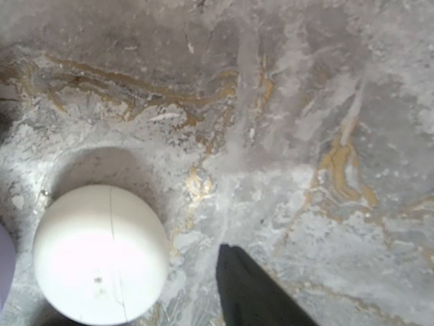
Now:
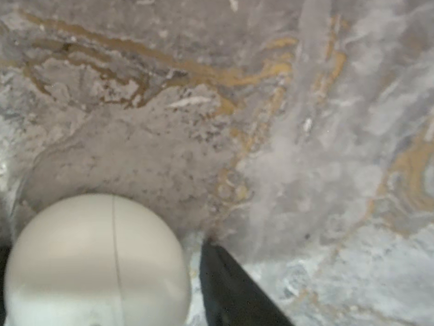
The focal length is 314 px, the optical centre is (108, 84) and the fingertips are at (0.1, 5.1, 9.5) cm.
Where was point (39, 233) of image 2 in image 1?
[56, 214]
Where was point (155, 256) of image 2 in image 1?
[144, 233]
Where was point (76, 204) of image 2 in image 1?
[83, 192]
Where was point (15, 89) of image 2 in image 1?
[42, 108]
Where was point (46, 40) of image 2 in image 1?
[63, 74]
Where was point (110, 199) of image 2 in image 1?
[109, 188]
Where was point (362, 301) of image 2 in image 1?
[314, 278]
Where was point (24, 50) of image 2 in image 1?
[48, 81]
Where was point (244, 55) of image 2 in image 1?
[200, 83]
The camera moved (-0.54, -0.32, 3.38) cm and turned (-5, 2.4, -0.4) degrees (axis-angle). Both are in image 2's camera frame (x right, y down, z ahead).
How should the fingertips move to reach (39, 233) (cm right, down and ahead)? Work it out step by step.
In image 1: (56, 214)
Lens distortion: small
Without the rotation = (56, 214) rotated by (5, -2.4, 0.4) degrees = (43, 183)
Shift in y = 183 − 233 = -50 px
Pixels from centre = 183 − 84 = 99 px
Depth = (focal length × move down − pixels from centre × move ahead) ÷ shift = (314 × (-0.32) − 99 × 3.38) ÷ (-50) = (-100.48 − 334.62) ÷ (-50) = -435.1 ÷ (-50) = 8.7 cm
Right of the camera ≈ -1.9 cm
Down from the camera ≈ 3.9 cm
From the fingertips = (right, down, depth) − fingertips = (-1.9, 3.9, 8.7) − (0.1, 5.1, 9.5) = (-2.0, -1.2, -0.8) cm
Between the fingers? maybe
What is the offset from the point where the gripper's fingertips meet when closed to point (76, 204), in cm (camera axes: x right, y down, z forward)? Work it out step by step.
In image 1: (83, 192)
Lens distortion: small
Without the rotation = (83, 192) rotated by (5, -2.4, 0.4) degrees = (70, 162)
Shift in y = 162 − 204 = -42 px
Pixels from centre = 162 − 84 = 78 px
Depth = (focal length × move down − pixels from centre × move ahead) ÷ shift = (314 × (-0.32) − 78 × 3.38) ÷ (-42) = (-100.48 − 263.64) ÷ (-42) = -364.12 ÷ (-42) = 8.7 cm
Right of the camera ≈ -0.9 cm
Down from the camera ≈ 3.1 cm
From the fingertips = (right, down, depth) − fingertips = (-0.9, 3.1, 8.7) − (0.1, 5.1, 9.5) = (-1.0, -2.0, -0.8) cm
Between the fingers? no
